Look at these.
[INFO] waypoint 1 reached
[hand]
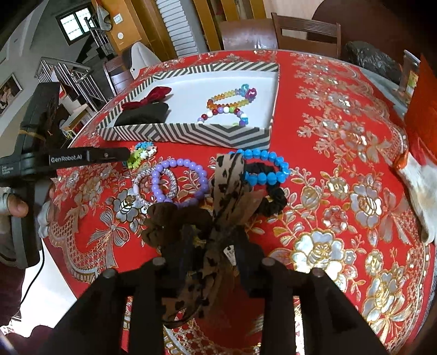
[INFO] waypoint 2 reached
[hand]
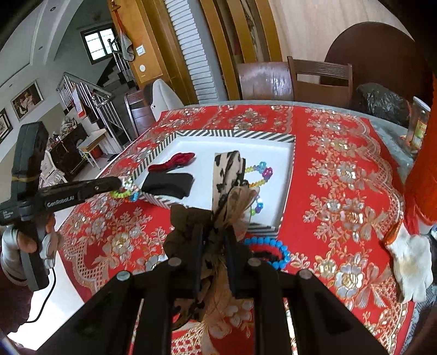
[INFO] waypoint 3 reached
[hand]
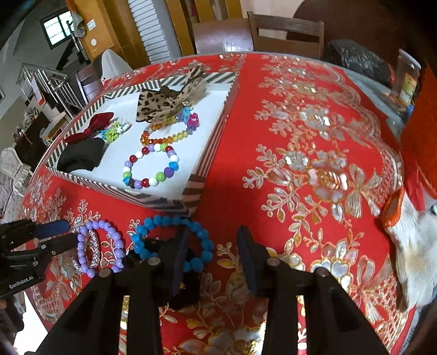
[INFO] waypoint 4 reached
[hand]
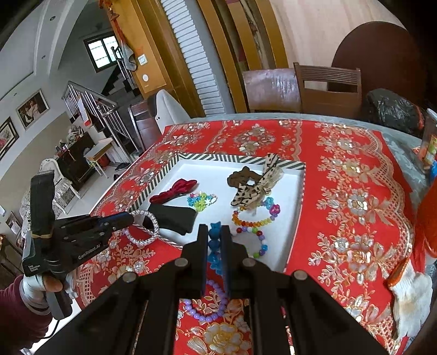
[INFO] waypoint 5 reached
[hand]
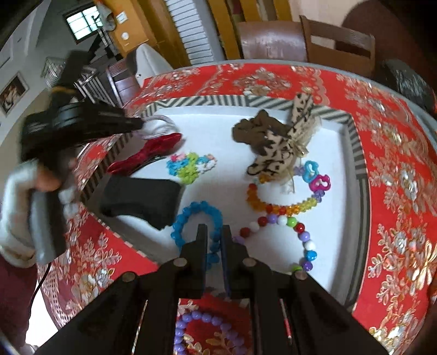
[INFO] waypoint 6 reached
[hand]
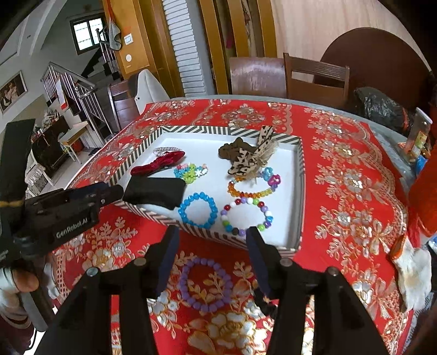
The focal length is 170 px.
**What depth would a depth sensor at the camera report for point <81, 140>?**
92.3in

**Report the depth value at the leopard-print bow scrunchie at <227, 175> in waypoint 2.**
4.7in

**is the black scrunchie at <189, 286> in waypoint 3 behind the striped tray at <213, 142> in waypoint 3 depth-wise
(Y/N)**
N

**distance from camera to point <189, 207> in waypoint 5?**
6.7in

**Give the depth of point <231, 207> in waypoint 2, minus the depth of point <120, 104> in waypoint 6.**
-34.2in

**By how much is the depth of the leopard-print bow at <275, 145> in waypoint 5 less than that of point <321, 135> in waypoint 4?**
10.7in

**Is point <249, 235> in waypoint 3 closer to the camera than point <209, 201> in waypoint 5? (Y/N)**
Y

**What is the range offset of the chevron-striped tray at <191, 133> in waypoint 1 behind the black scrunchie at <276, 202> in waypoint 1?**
2.2in

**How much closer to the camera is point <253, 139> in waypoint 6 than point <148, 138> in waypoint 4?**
34.7in

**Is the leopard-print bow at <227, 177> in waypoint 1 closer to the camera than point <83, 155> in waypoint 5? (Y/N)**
Y

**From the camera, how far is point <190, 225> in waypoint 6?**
7.6in

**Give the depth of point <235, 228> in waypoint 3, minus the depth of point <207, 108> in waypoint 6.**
-15.4in

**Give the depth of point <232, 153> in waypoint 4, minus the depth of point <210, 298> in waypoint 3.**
13.3in

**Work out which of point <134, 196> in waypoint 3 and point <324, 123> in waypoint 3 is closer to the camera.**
Point <134, 196> in waypoint 3

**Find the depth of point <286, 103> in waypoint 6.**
18.1in

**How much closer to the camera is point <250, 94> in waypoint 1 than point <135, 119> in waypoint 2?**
36.8in

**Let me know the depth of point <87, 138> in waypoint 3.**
9.9in

